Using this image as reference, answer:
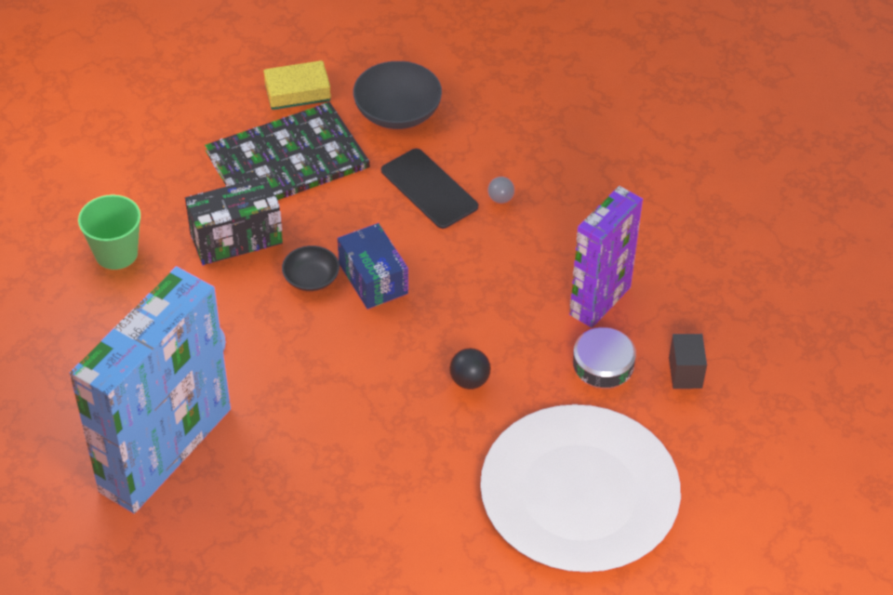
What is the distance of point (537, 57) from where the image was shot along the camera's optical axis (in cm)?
292.5

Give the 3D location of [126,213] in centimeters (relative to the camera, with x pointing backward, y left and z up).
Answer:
(-262.9, 46.0, 12.1)

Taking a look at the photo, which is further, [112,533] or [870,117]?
[870,117]

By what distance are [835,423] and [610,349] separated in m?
0.319

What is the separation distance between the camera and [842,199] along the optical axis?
107.61 inches

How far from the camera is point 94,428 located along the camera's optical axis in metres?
2.253

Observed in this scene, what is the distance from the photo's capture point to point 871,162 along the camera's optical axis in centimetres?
278.4

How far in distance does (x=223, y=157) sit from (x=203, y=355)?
1.682ft

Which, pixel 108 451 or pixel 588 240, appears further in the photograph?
pixel 588 240

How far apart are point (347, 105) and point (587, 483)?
2.579 ft

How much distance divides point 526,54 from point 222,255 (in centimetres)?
63.1

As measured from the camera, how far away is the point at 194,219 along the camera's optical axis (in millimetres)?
2584

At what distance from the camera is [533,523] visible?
7.722 ft

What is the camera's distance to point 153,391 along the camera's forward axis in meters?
2.258

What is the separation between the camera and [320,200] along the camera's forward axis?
2.721m

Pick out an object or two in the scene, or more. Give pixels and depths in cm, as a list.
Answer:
- ball (500, 190): 269.1 cm

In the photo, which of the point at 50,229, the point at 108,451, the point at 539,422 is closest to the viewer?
the point at 108,451

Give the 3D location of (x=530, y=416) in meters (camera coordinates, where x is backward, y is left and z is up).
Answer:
(-2.447, -0.113, -0.159)
